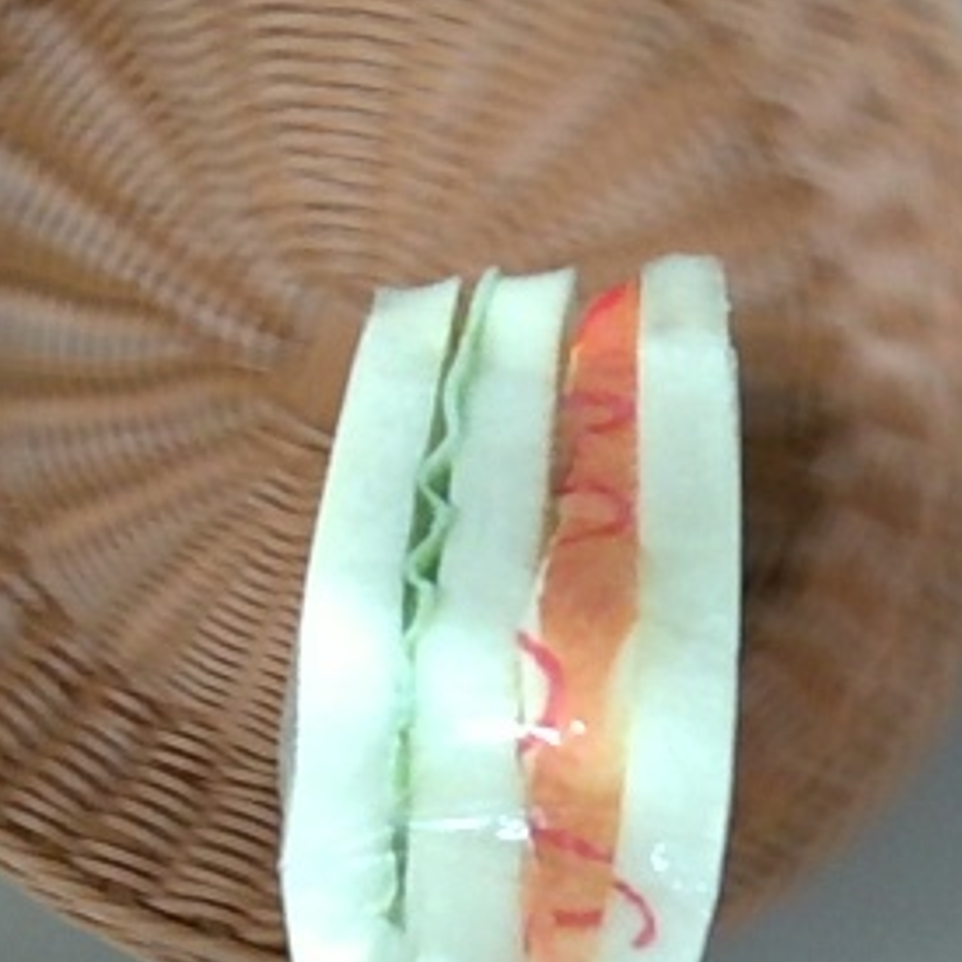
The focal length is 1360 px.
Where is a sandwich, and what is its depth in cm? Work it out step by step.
Location: (519, 771)
Opposite edges: (280, 862), (720, 890)
Apparent span = √((720 − 280)² + (890 − 862)²) = 441 px
True span ≈ 4.3 cm
Depth = focal length × true span / apparent span = 1360 × 4.3 / 441 = 13.3 cm
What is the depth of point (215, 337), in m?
0.326
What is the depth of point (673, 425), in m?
0.148
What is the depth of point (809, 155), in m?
0.278
